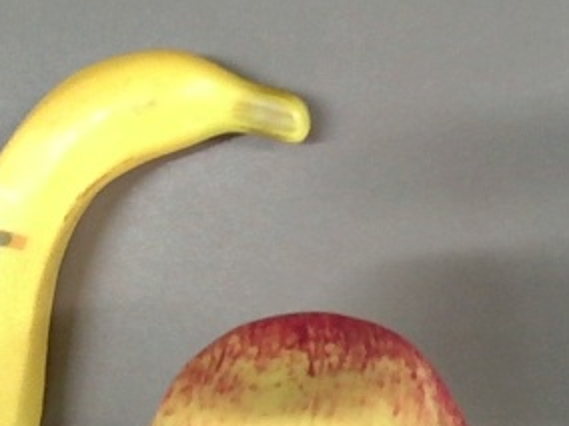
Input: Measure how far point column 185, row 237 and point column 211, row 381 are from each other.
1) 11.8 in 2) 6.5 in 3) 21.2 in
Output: 2) 6.5 in
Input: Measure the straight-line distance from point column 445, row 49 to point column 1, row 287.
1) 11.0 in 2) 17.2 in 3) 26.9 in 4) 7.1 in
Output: 4) 7.1 in
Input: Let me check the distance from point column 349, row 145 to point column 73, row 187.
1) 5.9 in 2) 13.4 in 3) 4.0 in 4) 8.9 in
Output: 3) 4.0 in
